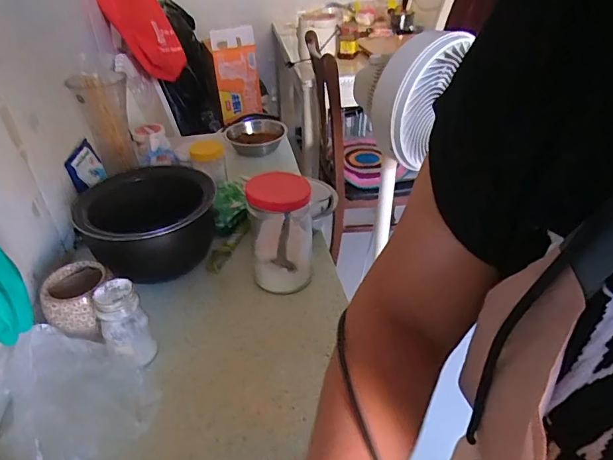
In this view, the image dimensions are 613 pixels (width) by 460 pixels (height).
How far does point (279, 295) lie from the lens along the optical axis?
68.2 centimetres

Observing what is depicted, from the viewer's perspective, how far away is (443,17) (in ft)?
7.394

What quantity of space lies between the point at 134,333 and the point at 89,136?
1.767 ft

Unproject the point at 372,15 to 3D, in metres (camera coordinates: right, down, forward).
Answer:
(0.355, -1.171, 2.357)

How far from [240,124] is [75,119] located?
437mm

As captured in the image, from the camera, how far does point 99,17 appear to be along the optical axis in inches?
44.07

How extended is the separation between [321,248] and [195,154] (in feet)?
1.142

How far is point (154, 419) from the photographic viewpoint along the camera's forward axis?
50.5 centimetres

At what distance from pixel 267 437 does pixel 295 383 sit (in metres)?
0.079

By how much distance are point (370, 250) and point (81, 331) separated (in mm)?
840

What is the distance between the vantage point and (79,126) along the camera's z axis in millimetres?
856

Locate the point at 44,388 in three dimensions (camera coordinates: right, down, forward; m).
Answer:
(-0.309, 0.187, 0.485)

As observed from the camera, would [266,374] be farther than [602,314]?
Yes

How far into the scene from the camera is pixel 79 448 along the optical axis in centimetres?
45.1

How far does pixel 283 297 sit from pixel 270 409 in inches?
7.63

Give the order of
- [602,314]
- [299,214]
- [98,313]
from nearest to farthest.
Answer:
1. [602,314]
2. [98,313]
3. [299,214]

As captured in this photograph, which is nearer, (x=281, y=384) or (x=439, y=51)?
(x=281, y=384)

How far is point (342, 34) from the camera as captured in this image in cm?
180.2

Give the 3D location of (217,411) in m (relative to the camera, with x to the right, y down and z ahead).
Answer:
(-0.111, 0.224, 0.521)

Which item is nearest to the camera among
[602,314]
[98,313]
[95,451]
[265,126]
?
[602,314]

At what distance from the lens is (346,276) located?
2.021m

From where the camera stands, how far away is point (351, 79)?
5.691 feet

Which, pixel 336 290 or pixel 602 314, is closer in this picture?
pixel 602 314
